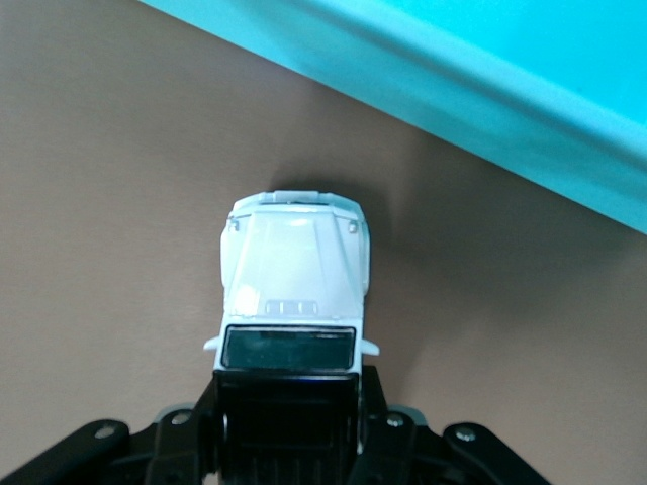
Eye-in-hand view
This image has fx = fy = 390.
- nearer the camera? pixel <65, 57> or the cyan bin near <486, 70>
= cyan bin near <486, 70>
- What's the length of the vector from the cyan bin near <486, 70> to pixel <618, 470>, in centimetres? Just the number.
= 18.9
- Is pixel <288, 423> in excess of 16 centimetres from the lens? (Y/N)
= N
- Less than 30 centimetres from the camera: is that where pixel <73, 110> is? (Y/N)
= Y
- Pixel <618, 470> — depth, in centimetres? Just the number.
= 17.3
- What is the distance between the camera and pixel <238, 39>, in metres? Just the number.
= 0.146
